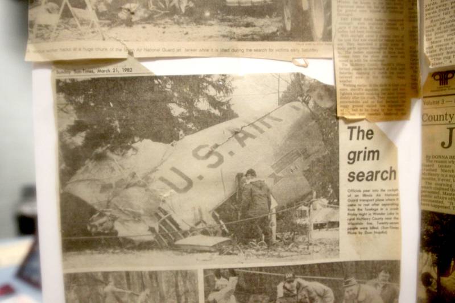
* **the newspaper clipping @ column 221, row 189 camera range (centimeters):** 29.2
